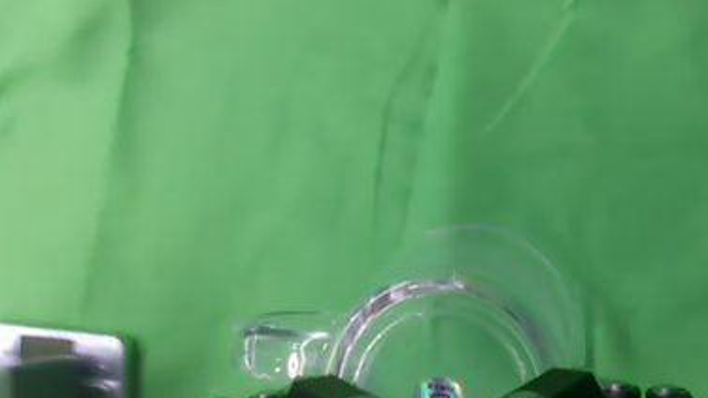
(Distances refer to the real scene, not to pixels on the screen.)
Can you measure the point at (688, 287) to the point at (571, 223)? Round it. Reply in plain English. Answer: My estimate is 0.06 meters.
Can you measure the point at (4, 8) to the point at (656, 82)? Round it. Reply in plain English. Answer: My estimate is 0.38 meters.
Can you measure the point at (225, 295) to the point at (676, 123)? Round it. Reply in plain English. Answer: My estimate is 0.24 meters.
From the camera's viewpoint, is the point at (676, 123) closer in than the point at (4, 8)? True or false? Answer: True
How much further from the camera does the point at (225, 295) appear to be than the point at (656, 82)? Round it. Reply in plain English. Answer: Looks like 0.11 meters.
